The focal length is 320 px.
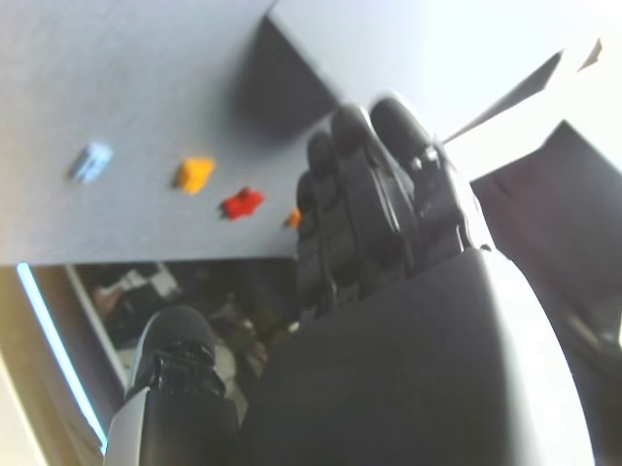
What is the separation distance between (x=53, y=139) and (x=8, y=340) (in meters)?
0.402

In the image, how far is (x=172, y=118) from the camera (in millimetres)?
280

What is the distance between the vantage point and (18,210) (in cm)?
26.5

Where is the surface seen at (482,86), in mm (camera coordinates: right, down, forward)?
(89, -96, 190)

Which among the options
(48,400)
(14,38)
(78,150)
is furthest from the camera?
(48,400)

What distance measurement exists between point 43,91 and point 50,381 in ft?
1.498

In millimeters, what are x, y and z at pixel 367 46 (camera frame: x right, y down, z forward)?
(24, -136, 215)

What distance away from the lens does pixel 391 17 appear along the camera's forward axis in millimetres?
210

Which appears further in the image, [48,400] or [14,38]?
[48,400]

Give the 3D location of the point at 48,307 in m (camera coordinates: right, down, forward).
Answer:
(-0.473, 0.099, 0.522)

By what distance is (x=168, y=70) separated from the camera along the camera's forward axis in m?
0.240

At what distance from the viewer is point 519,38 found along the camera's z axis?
7.23 inches

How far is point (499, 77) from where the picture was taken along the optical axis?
0.615 ft

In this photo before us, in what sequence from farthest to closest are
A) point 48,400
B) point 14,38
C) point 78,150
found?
point 48,400 → point 78,150 → point 14,38

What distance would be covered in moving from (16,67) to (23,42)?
17 mm

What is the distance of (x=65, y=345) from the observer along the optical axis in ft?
1.667

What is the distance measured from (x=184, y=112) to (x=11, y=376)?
45.8 centimetres

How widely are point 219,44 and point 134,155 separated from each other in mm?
127

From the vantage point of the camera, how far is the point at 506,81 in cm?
18.7

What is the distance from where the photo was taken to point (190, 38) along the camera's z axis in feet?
0.749

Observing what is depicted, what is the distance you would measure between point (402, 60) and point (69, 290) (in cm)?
66.7

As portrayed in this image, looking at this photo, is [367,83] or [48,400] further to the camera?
[48,400]

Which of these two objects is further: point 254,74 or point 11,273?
point 11,273
